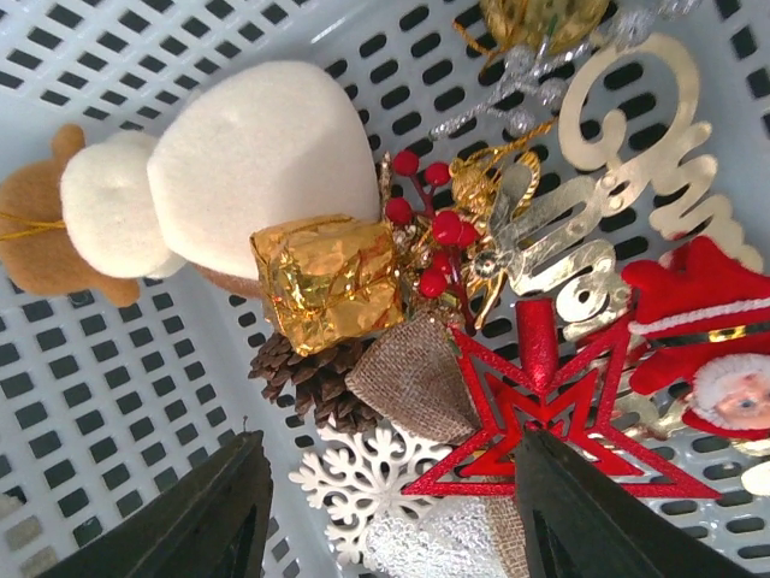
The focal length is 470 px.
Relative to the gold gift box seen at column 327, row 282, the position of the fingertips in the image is lower.
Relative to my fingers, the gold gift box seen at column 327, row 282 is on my left.
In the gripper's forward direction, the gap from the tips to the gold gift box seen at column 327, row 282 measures 0.05 m.
